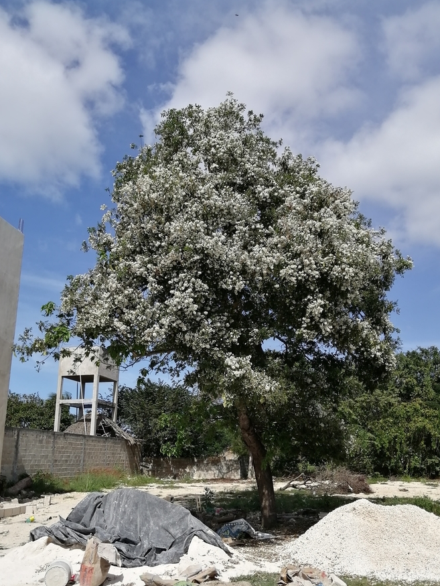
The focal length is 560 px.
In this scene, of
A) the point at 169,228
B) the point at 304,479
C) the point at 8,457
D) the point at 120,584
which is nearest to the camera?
the point at 120,584

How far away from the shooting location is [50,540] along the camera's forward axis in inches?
383

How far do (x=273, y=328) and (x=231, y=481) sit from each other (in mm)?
20009

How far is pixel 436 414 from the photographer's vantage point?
98.1ft

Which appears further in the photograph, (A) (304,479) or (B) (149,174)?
(A) (304,479)

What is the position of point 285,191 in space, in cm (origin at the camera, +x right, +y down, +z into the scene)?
(155, -241, 1338)

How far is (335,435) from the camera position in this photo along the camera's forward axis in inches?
547

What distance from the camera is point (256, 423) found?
14343mm

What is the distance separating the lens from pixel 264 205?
14.0 m

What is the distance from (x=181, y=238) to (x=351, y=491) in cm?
1563

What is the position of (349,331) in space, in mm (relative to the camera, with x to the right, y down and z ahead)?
(2903, 852, 12502)

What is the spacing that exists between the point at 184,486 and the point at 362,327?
56.2 feet

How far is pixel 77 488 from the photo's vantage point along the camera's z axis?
73.2ft

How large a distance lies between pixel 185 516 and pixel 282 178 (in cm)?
811

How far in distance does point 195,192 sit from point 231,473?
23561 millimetres

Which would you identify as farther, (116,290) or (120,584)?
(116,290)

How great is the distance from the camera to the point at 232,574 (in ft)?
28.8

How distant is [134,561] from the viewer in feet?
30.5

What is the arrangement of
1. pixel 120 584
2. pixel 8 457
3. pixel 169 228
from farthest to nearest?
pixel 8 457 → pixel 169 228 → pixel 120 584

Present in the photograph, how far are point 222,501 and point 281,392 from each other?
8869 millimetres

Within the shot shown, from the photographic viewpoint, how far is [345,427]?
1421 cm

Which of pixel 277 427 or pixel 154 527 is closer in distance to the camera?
pixel 154 527

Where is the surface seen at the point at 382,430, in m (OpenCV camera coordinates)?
(8.74, 7.44, 29.98)
